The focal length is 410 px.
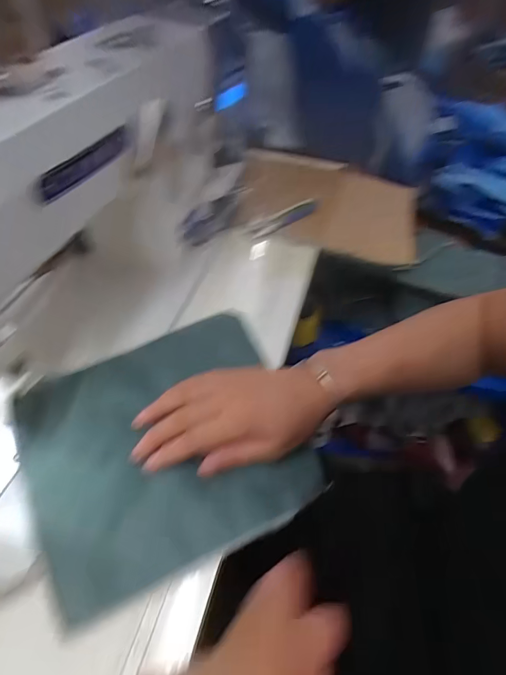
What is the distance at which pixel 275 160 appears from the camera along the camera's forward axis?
0.626 meters

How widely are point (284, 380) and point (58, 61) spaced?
0.948ft

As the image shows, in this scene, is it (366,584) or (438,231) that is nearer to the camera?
(366,584)

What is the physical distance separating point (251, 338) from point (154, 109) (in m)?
0.226

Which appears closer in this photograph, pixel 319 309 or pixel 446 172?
pixel 319 309

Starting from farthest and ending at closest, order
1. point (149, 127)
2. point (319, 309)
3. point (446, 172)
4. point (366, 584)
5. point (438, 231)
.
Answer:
point (446, 172)
point (438, 231)
point (319, 309)
point (366, 584)
point (149, 127)

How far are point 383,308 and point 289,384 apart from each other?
38.8 centimetres

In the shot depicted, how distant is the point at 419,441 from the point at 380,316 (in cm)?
45.6

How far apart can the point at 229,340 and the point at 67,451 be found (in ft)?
0.584

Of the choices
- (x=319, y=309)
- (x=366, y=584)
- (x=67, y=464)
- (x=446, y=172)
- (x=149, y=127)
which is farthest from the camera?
(x=446, y=172)

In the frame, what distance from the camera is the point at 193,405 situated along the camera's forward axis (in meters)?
0.337

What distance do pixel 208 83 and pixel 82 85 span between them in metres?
0.233

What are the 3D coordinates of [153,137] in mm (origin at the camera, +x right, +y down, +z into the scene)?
(-88, -178, 362)

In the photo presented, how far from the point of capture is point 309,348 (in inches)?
27.51

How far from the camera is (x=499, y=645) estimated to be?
411mm

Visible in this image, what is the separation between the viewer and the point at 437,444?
0.975m

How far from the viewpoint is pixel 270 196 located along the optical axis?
1.894 feet

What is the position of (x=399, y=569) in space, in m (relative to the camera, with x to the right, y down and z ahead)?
(0.166, 0.264, 0.464)

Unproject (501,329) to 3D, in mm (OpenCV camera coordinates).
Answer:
(225, -7, 369)

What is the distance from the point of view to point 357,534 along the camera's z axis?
482 millimetres

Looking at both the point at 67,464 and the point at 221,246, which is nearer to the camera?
the point at 67,464

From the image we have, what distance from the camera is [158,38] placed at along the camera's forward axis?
1.414 feet

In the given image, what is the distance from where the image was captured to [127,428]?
35.3cm
